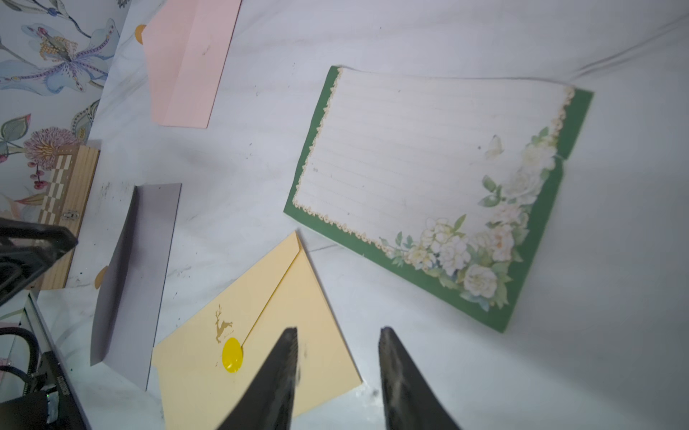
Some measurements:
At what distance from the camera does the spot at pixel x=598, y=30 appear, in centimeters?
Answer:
12.8 centimeters.
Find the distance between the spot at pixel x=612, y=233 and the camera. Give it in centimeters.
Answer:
11.3 centimeters.
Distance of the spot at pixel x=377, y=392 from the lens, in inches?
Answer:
6.0 inches.
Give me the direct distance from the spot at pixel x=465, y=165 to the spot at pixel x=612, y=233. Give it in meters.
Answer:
0.071 meters.
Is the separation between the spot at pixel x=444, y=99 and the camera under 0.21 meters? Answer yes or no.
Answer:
Yes.
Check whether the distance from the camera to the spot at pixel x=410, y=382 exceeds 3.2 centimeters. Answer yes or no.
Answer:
Yes.
